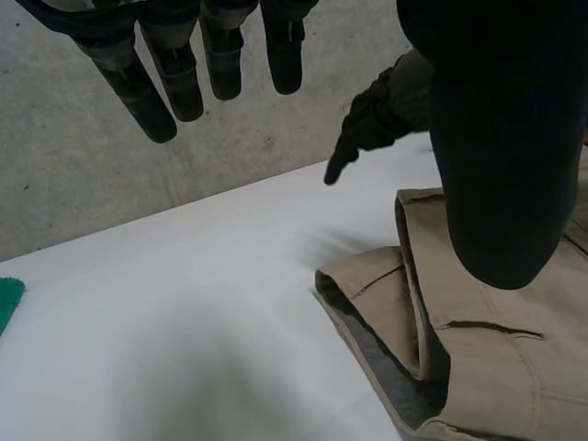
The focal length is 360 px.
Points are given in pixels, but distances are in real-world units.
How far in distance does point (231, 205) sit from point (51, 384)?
1.276 ft

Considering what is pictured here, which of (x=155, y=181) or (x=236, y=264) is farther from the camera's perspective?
(x=155, y=181)

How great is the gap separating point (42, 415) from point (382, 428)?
0.746 ft

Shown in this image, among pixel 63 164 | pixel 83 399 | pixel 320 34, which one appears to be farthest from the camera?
pixel 320 34

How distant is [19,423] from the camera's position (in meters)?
0.242

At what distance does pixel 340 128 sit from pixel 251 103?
0.733ft

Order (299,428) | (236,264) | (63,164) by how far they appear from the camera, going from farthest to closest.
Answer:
(63,164) → (236,264) → (299,428)

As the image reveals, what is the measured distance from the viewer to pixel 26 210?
1.821 feet

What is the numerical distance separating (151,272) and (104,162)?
0.276 meters

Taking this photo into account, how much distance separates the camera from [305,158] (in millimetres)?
792

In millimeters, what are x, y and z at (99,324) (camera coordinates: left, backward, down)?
(184, -337, 95)

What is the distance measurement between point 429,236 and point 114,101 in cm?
54.4

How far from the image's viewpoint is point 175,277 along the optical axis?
403 mm

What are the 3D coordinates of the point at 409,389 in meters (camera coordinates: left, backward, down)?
(-0.070, -0.219, 0.101)

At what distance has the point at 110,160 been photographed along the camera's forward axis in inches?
23.54

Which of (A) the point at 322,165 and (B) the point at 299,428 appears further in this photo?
(A) the point at 322,165

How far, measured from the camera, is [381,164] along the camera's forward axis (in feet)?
2.256

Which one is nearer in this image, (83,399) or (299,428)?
(299,428)

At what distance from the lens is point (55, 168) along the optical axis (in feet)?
1.840

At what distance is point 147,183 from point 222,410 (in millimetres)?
501

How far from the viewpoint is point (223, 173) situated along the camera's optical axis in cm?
70.5

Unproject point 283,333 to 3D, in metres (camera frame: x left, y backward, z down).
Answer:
(0.009, -0.285, 0.087)

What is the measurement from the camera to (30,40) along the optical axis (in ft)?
1.668
